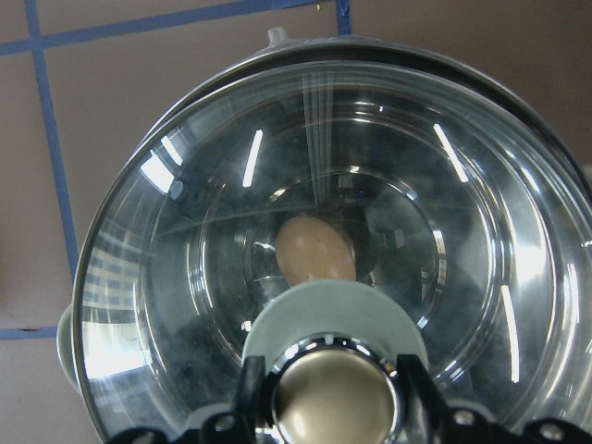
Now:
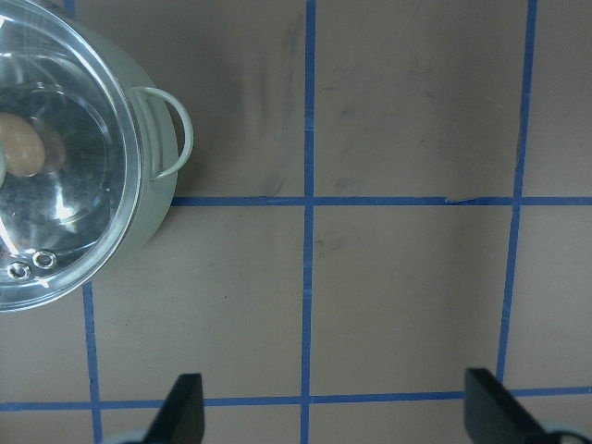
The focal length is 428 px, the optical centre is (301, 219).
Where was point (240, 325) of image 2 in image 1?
out of view
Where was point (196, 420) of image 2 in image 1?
on the gripper
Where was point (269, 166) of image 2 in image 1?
out of view
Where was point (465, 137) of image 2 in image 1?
out of view
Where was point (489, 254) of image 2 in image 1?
out of view
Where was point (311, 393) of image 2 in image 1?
out of view
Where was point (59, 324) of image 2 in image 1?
out of view
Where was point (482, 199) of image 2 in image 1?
out of view
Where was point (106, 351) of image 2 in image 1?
out of view
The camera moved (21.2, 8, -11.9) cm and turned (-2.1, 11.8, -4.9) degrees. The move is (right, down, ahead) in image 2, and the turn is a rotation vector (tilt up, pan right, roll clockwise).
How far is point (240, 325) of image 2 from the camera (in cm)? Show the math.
Match in image 1: out of view, so can't triangulate
Depth by eye ≈ 48.8 cm
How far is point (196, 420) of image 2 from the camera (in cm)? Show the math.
Match in image 1: it moves with the camera, so can't triangulate
Depth by eye ≈ 13.5 cm
